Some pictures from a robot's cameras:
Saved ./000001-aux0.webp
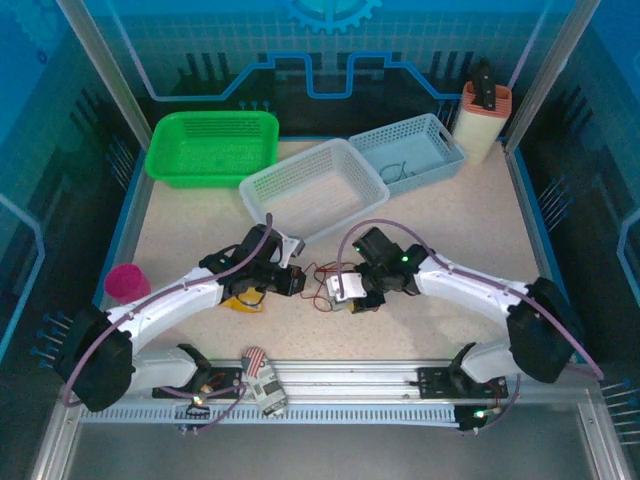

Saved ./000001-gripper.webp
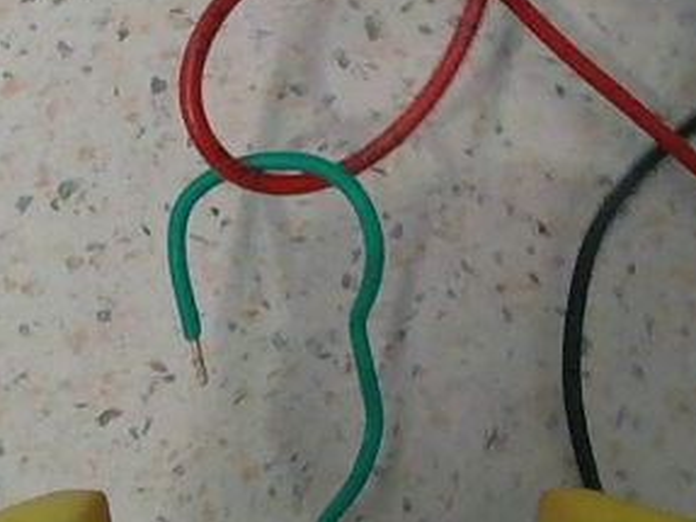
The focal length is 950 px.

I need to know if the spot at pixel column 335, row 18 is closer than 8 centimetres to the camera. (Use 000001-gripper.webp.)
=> no
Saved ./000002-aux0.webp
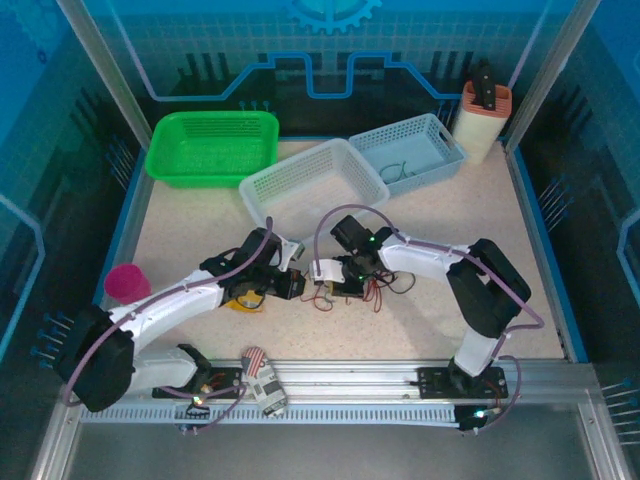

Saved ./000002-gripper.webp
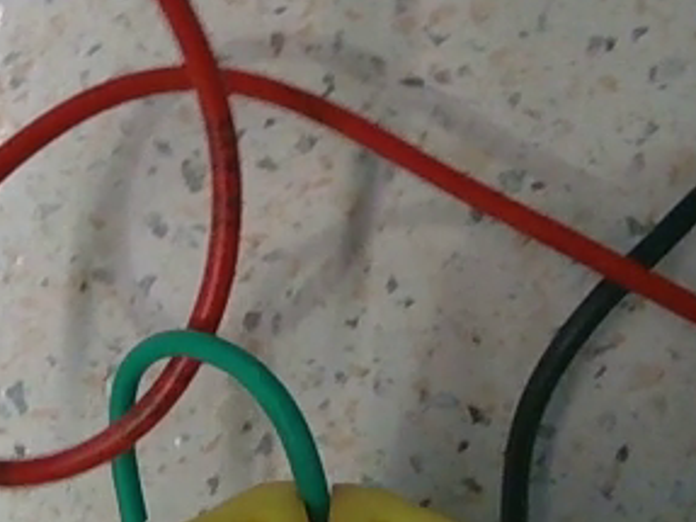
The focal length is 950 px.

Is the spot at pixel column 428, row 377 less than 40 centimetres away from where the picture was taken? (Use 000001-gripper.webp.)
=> yes
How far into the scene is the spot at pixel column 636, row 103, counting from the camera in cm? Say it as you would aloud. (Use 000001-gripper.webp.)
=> eighteen centimetres
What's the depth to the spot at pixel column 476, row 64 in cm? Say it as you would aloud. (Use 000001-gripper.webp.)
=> seventeen centimetres
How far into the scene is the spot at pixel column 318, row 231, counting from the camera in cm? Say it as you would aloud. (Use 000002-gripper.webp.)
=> twelve centimetres
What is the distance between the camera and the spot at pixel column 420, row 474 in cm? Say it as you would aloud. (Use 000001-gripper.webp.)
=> seventeen centimetres
